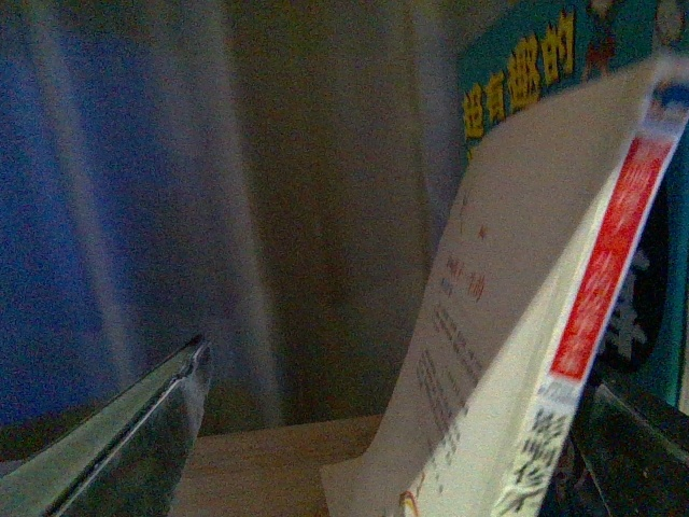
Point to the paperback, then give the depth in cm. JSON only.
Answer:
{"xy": [501, 354], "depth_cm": 10.5}

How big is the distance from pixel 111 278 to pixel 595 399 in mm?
414

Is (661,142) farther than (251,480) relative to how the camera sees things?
No

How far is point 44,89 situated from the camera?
1.182 feet

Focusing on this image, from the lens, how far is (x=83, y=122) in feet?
1.219

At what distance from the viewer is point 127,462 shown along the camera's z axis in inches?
2.71

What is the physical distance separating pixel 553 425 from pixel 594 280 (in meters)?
0.032

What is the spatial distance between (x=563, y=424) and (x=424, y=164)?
34.3cm

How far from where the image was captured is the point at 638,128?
0.242ft

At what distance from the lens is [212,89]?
37.9cm

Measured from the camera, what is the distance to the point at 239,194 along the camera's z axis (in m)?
0.400

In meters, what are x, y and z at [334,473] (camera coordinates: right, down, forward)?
(-0.006, 0.133, 0.272)

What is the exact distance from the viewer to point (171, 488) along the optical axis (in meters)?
0.084

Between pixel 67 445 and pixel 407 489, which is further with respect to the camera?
pixel 407 489

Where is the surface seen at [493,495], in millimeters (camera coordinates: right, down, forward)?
(33, 50, 93)

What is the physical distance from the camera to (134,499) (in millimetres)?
72

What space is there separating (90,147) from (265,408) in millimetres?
289
